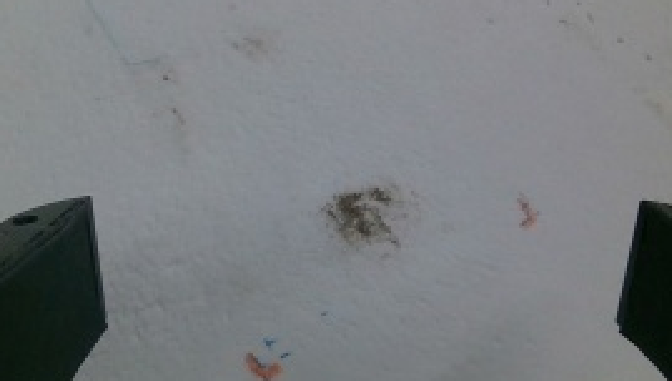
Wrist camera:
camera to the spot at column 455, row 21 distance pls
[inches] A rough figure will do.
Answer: 9in
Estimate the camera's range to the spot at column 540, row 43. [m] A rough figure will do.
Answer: 0.23m
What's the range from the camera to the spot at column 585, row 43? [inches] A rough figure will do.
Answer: 9in
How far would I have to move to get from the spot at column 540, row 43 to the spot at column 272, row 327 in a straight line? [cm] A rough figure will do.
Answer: 17cm
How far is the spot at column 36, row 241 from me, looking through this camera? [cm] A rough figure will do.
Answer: 7cm
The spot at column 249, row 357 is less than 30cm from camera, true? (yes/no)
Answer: yes
